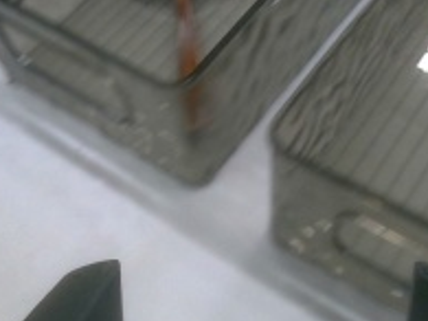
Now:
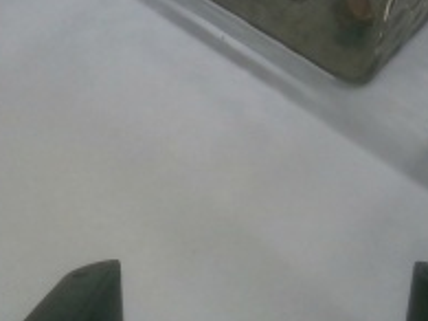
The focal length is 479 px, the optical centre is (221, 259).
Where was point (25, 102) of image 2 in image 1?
out of view
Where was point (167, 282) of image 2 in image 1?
out of view
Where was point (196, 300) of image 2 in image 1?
out of view
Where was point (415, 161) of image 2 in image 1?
[252, 256]
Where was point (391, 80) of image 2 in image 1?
[231, 178]
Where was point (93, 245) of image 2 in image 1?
out of view
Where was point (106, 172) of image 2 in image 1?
out of view
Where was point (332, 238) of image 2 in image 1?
out of view
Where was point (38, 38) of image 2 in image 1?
out of view
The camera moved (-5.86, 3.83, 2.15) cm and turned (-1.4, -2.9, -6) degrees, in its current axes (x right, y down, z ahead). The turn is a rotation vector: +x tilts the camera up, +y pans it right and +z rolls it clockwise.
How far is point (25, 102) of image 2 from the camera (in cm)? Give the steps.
In image 1: out of view, so can't triangulate
Estimated depth ≈ 23.6 cm
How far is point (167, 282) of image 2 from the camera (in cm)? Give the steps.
In image 1: out of view, so can't triangulate
Estimated depth ≈ 19.6 cm
